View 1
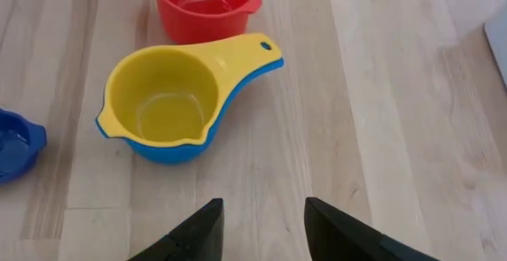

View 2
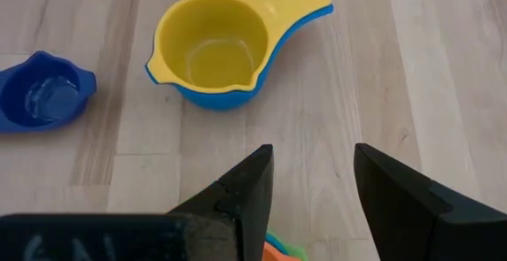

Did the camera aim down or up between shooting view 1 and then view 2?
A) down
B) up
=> A) down
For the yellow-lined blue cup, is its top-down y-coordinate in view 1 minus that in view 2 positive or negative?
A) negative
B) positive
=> B) positive
